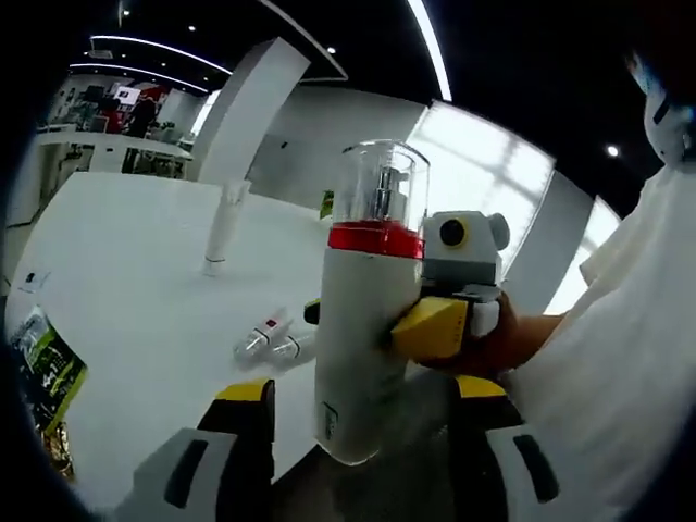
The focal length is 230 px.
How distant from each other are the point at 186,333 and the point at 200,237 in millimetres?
330

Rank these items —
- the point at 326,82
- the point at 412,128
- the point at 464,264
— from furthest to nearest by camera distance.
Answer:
the point at 326,82
the point at 412,128
the point at 464,264

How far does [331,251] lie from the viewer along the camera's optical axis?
0.317 ft

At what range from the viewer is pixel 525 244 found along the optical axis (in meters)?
2.058

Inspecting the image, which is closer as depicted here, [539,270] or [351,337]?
[351,337]

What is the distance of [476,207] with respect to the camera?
224.5 cm

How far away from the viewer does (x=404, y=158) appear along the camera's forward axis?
0.087 metres

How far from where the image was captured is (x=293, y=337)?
31.1cm

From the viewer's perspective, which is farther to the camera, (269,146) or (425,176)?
(269,146)

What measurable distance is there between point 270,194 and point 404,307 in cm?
357.7

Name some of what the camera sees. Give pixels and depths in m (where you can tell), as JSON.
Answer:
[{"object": "white table", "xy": [120, 273]}, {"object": "white tube", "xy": [223, 228], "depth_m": 0.338}, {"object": "green snack packet", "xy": [38, 364]}]

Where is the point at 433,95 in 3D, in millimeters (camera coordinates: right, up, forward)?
(978, 2361, 2202)

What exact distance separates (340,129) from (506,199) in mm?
2293

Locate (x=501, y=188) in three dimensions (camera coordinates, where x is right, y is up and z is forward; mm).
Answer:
(1621, 984, 2101)

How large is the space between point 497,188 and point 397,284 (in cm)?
274.4

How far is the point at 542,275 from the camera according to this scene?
1.999m

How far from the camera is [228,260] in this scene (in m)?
0.451

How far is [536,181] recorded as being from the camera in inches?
75.06
